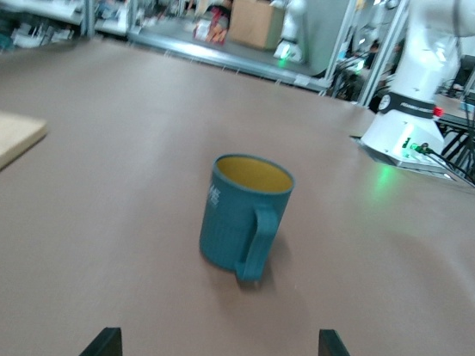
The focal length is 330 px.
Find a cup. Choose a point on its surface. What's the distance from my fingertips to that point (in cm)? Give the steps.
Where the fingertips would meet: pixel (221, 335), depth: about 16.4 cm
Cup: pixel (244, 219), depth: about 29.9 cm
Ahead = object depth - fingertip depth = 29.9 - 16.4 = 13.5 cm
Right of the fingertips: about 1.2 cm
Down from the fingertips: about -5.3 cm
Total distance = sqrt(ahead^2 + right^2 + down^2) = sqrt(13.5^2 + 1.2^2 + (-5.3)^2) = 14.6 cm
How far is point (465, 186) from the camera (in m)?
0.794
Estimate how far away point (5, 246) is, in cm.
29.1
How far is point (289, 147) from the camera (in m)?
0.722
